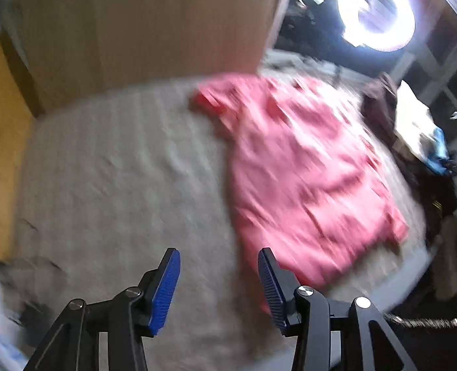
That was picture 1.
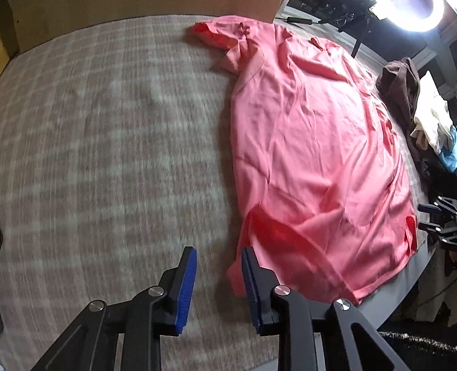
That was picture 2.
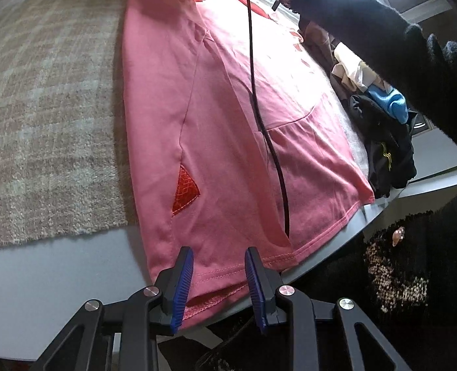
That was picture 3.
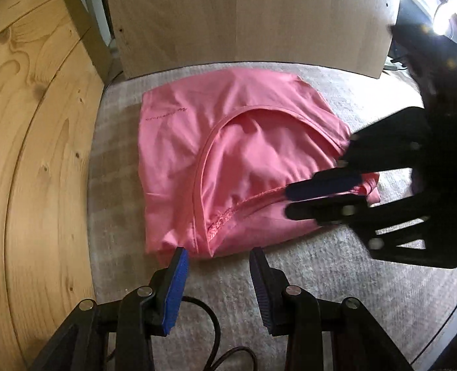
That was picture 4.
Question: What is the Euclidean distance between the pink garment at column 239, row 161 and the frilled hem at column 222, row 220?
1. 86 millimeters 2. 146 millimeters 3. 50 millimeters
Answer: 3

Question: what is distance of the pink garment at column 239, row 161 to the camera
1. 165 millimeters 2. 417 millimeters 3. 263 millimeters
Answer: 1

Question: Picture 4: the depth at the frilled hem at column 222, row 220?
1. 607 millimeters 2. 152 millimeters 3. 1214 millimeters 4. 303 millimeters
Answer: 2

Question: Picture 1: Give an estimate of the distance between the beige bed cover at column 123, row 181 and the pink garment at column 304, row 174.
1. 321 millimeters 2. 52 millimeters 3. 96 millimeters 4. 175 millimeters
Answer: 1

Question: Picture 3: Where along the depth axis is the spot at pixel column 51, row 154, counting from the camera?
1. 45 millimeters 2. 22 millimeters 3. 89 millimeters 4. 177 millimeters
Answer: 3

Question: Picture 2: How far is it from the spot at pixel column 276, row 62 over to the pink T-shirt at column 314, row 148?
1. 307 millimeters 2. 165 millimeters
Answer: 2

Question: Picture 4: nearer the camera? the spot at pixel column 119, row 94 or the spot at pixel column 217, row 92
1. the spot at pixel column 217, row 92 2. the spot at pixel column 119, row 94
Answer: 1

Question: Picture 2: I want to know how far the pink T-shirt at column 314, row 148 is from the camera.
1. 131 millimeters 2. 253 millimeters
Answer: 2

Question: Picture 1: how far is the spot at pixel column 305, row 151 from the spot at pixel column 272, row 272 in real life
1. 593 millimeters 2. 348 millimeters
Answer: 2

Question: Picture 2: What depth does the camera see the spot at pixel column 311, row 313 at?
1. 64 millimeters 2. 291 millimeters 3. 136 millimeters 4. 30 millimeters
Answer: 1

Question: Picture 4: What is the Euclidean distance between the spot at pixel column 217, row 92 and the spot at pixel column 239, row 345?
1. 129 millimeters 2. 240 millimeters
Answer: 2

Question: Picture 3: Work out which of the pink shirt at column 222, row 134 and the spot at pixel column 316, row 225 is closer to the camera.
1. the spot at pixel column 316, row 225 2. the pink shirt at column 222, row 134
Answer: 2

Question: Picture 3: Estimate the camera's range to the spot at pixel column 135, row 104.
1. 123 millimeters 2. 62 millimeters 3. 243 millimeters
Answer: 1

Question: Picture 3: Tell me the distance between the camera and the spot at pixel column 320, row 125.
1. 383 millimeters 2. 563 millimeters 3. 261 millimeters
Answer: 3

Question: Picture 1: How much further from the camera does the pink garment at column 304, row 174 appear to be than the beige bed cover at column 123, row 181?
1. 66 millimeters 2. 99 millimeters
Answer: 1

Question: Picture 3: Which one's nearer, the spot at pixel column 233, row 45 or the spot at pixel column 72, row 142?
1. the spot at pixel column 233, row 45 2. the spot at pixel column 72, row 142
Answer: 2

